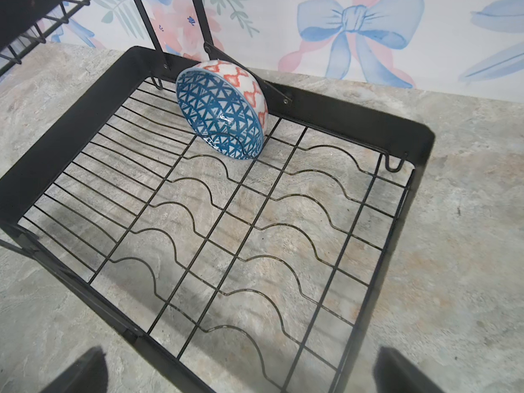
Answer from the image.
distance from fingertips to the dish rack @ (424, 136)? No need to be exact.

Approx. 0.27 meters.

For the fingertips to meet the blue bowl @ (222, 119), what sideways, vertical and forward/back shift is required? No need to be exact.

Left 0.02 meters, up 0.01 meters and forward 0.31 meters.

